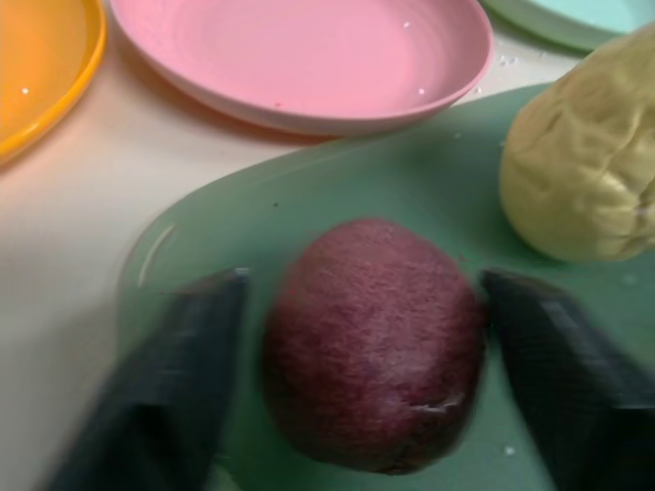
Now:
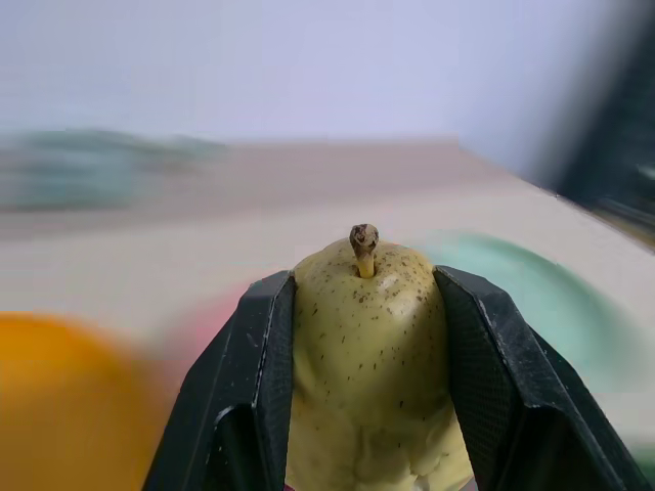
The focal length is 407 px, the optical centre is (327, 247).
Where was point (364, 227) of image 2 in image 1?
moved
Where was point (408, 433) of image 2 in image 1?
moved
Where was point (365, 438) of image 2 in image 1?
moved
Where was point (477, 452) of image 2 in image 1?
on the gripper
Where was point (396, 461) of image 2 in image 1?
moved
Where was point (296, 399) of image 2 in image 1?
moved
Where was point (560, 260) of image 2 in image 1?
out of view
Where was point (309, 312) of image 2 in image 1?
moved
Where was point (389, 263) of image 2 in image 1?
moved
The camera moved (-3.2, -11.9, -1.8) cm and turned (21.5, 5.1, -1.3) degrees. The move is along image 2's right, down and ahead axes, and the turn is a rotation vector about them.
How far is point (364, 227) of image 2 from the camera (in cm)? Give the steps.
Same point in image 1: it moved, so can't triangulate
Depth ≈ 9.1 cm
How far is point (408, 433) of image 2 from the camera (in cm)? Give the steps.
Same point in image 1: it moved, so can't triangulate
Depth ≈ 8.3 cm
